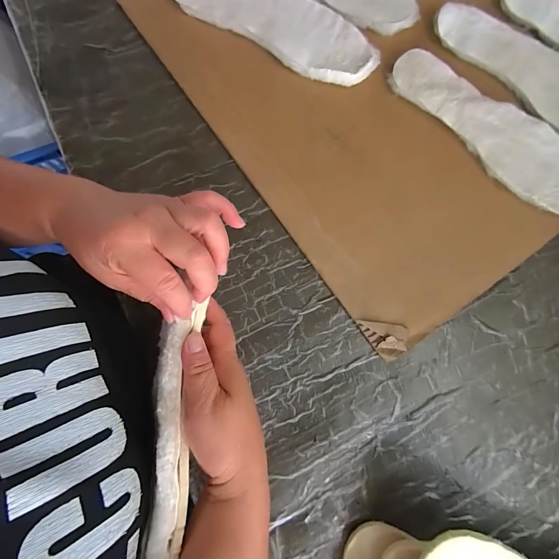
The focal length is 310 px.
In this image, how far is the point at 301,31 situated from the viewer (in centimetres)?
38.4

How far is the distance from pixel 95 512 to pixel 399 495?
0.276 m

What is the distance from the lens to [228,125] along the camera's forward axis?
1.256 feet

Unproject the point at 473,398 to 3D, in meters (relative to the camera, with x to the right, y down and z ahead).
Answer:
(0.210, 0.127, 0.342)

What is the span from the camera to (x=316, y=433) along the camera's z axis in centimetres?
33.2

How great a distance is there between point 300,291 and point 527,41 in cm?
44.0

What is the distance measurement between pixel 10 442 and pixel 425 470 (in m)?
0.349

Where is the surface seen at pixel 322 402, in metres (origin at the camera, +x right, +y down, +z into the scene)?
(0.047, 0.129, 0.339)

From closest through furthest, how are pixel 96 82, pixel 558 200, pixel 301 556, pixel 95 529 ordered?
pixel 95 529 → pixel 301 556 → pixel 558 200 → pixel 96 82

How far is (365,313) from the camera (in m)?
0.347

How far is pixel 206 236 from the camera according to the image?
0.224 meters

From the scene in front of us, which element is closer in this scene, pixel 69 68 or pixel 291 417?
pixel 291 417

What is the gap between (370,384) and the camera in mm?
342

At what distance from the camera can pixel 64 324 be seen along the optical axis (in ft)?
0.736

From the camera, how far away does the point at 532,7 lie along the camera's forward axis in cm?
38.8

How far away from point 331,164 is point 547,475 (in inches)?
15.91

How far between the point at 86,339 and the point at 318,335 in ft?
0.718

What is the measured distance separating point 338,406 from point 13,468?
10.35 inches

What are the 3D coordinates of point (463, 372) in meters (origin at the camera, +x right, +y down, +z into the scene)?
(0.203, 0.101, 0.346)

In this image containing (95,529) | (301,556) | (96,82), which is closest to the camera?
(95,529)

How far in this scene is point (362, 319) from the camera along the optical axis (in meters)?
0.347

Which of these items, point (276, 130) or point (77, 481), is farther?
point (276, 130)

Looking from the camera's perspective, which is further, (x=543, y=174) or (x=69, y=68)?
(x=69, y=68)
